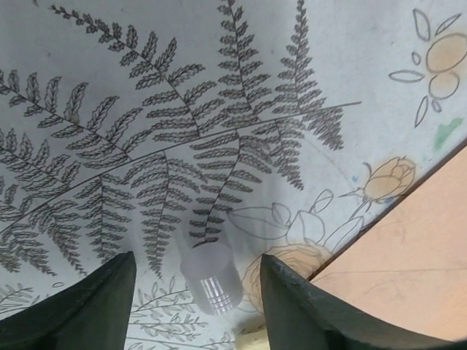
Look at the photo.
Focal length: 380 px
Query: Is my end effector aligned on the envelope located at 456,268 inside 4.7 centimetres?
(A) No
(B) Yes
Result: (A)
